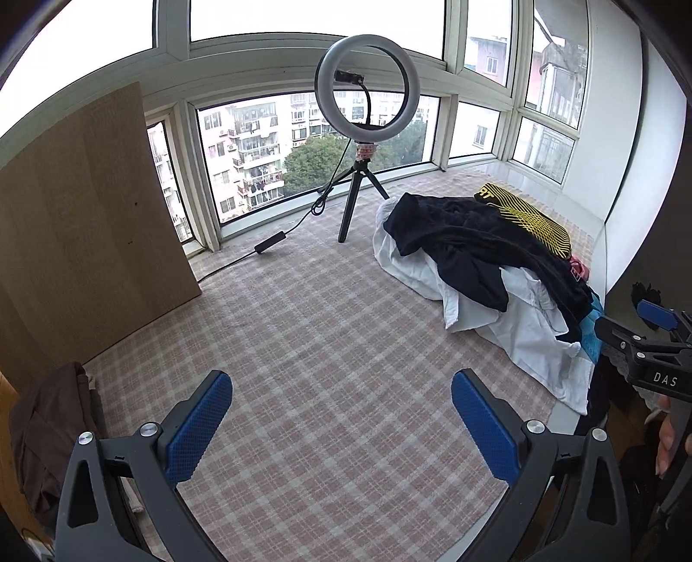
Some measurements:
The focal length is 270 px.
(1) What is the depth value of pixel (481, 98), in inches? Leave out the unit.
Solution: 32
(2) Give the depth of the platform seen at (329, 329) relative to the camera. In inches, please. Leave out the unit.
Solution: 16
